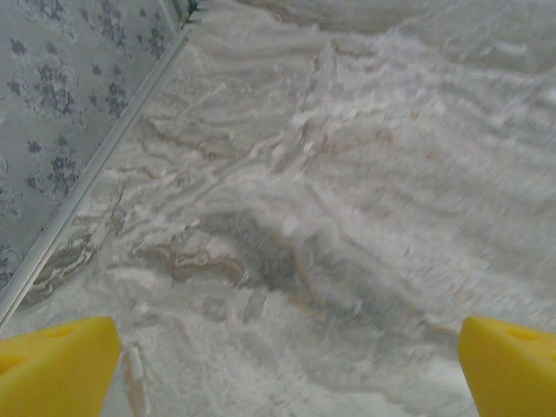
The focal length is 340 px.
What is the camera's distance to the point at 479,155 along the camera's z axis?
0.821 feet

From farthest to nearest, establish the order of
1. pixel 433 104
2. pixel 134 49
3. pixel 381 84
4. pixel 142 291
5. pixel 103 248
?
1. pixel 134 49
2. pixel 381 84
3. pixel 433 104
4. pixel 103 248
5. pixel 142 291

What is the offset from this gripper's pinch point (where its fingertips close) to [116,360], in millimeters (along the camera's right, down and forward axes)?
(-48, 8, 3)

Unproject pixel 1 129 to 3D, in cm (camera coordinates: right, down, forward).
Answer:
(-24.0, -6.9, 28.9)

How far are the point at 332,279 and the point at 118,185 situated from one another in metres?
0.198

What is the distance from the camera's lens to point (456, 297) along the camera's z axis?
0.200 meters

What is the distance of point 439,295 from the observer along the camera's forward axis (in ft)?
0.663

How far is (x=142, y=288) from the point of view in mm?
235

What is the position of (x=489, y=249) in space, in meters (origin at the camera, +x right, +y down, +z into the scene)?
(0.130, 0.026, 0.212)

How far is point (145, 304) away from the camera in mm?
228

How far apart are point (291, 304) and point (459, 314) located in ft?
0.321

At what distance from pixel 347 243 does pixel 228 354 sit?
103 mm

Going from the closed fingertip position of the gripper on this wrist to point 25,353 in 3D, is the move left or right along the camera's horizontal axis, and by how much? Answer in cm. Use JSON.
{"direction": "left", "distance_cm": 5.5}

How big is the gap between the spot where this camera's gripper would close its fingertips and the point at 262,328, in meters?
0.122

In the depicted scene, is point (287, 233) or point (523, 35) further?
point (523, 35)

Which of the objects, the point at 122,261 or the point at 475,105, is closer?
the point at 122,261

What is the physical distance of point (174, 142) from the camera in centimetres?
30.8

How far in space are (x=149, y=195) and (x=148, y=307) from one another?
0.095 m

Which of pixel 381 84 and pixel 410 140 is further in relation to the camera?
pixel 381 84

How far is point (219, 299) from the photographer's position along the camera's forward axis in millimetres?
222

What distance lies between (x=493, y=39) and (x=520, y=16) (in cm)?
4.6

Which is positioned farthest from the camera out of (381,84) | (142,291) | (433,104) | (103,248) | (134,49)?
(134,49)

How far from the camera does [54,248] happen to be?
10.46 inches

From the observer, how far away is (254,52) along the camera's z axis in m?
0.364

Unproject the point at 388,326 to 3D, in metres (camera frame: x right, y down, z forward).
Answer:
(0.062, 0.068, 0.197)

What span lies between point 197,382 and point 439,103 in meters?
0.275

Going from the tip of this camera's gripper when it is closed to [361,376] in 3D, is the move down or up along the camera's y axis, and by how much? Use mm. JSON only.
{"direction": "down", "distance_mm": 57}
